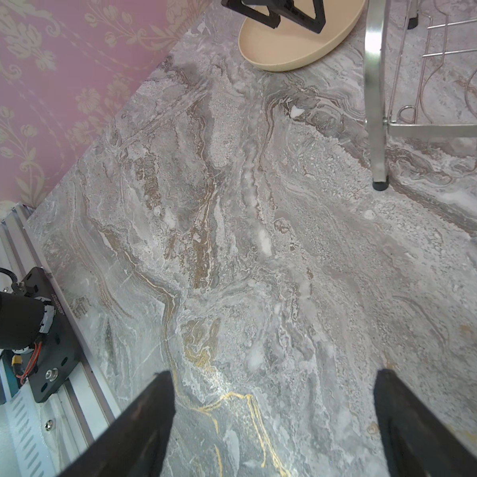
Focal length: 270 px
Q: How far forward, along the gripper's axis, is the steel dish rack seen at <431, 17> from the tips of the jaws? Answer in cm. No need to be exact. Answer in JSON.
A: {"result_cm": 36}
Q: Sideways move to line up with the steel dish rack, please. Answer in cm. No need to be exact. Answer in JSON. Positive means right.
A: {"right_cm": 21}
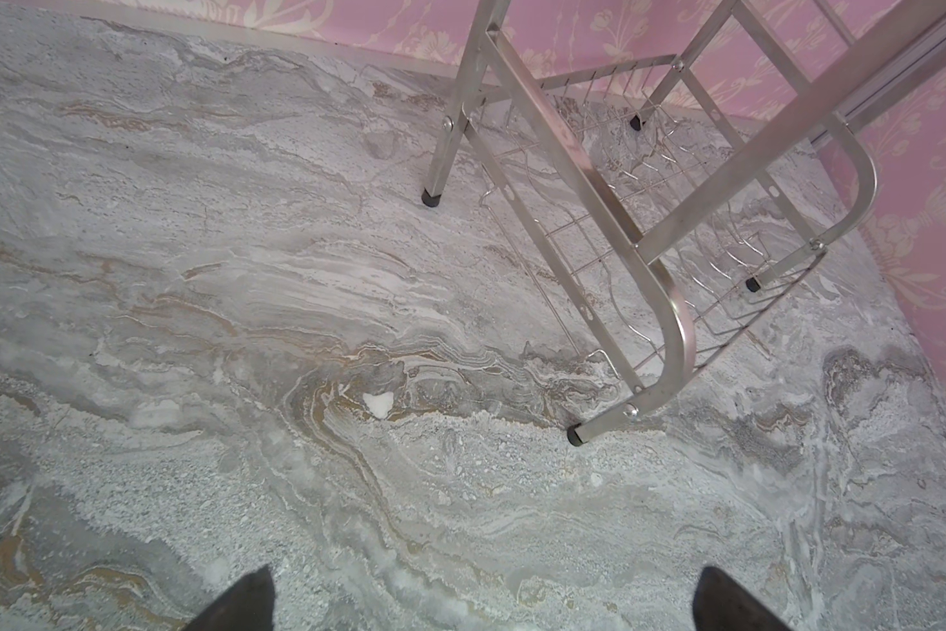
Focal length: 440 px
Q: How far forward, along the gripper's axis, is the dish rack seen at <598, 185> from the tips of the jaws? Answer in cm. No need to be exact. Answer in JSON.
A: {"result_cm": 19}
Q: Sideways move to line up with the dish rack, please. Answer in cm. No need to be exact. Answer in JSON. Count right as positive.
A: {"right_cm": 7}
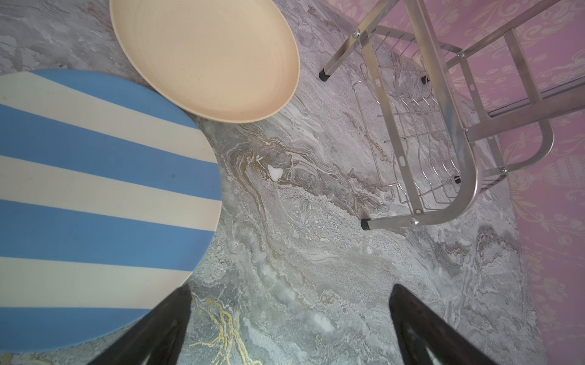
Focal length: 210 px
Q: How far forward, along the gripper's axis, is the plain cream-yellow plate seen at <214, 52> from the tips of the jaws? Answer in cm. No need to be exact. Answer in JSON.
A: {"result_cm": 23}
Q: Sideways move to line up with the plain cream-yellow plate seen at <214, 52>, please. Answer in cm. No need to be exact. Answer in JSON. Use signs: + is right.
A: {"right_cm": -9}
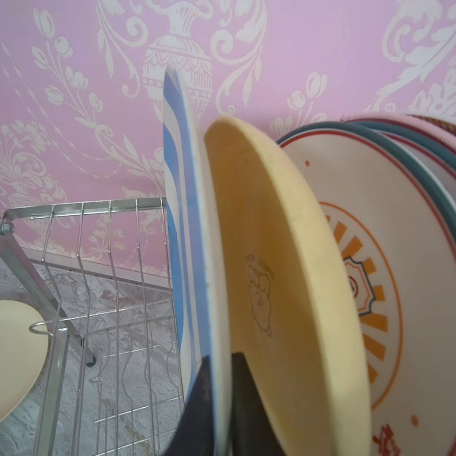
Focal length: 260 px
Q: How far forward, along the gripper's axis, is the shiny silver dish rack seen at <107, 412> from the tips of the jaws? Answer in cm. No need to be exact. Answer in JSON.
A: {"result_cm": 17}
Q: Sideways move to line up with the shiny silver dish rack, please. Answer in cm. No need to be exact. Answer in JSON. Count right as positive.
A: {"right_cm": -18}
